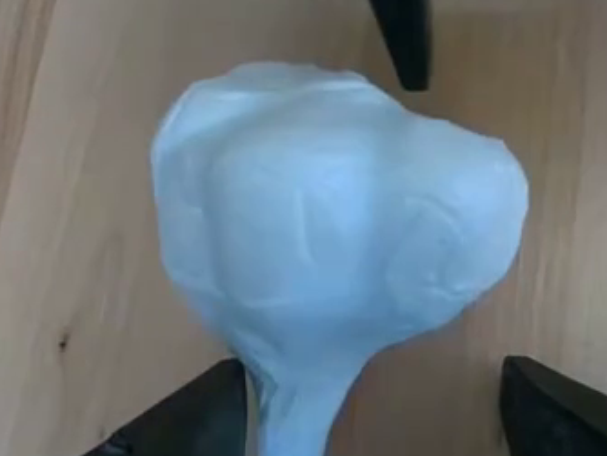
The displacement from the fingertips to the bulb at [328, 247] in the end-effector frame is 0.9 cm to the left, 3.4 cm up and 2.3 cm back.
